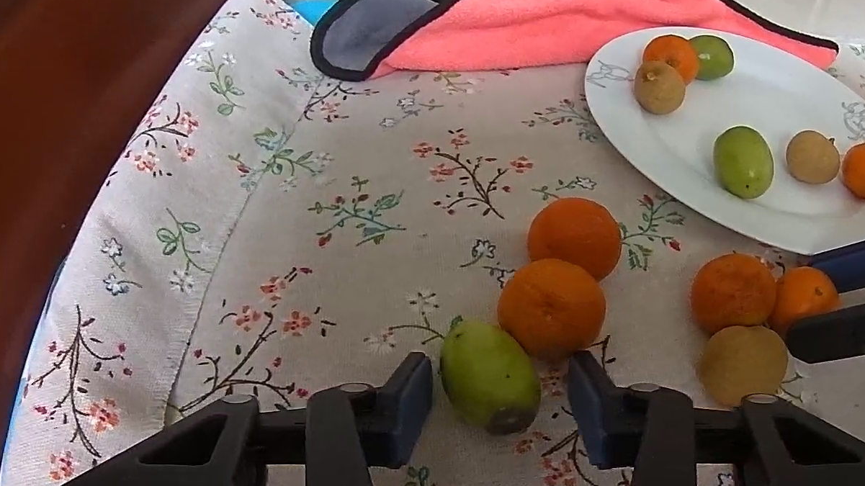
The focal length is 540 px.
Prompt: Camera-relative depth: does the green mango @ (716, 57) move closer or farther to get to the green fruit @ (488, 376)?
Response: closer

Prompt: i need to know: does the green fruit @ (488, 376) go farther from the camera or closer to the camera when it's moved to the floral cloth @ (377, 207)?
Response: farther

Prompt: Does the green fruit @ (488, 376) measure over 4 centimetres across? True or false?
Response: false

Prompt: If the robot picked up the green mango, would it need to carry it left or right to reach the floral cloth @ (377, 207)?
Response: left

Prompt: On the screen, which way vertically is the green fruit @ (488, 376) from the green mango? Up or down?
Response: down

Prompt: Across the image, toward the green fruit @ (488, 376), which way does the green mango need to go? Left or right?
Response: left

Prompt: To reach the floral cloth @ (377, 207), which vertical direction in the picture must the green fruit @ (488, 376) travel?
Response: up

